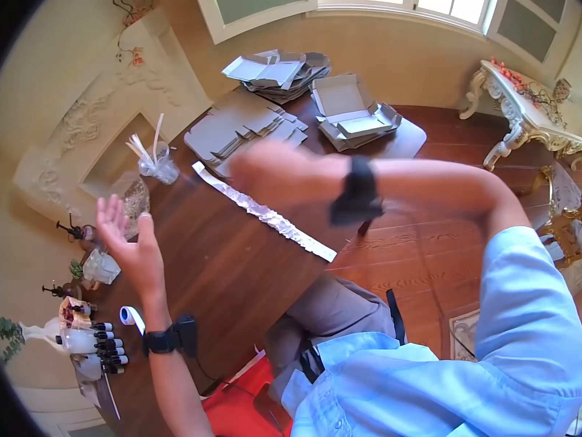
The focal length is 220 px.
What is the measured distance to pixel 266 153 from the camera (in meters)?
0.253

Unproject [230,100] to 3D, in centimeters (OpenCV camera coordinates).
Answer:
(-18.8, -34.9, 58.8)

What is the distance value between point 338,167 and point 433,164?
0.364 feet

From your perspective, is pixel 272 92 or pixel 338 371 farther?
pixel 272 92

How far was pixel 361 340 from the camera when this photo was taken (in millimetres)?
407

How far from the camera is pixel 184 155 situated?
57.6 cm

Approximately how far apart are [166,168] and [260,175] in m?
0.386

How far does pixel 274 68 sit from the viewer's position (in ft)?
1.883

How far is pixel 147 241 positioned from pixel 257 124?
0.391 metres

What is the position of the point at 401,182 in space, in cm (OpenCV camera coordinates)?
(11.7, -3.8, 21.6)

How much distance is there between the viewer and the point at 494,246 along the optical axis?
159mm

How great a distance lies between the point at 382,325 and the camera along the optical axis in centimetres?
43.2

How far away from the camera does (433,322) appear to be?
3.126 ft

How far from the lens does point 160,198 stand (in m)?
0.544

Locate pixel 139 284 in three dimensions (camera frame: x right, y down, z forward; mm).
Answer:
(-206, 88, 242)

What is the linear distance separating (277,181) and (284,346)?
0.430 metres

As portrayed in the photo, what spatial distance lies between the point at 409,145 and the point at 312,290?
0.418 metres

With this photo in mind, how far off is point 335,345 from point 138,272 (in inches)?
15.52

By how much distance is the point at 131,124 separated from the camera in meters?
0.949
